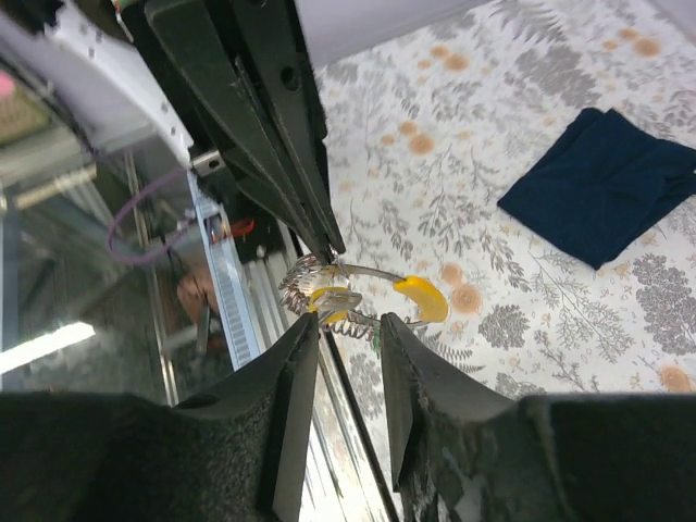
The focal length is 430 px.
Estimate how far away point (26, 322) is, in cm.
64.7
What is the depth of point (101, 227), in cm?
70.1
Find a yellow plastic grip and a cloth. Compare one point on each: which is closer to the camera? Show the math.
Yellow plastic grip: pixel (414, 287), depth ≈ 22.5 cm
Cloth: pixel (607, 179), depth ≈ 55.9 cm
Compare the depths: 22.5 < 55.9
Closer to the camera: yellow plastic grip
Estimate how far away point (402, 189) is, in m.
0.638
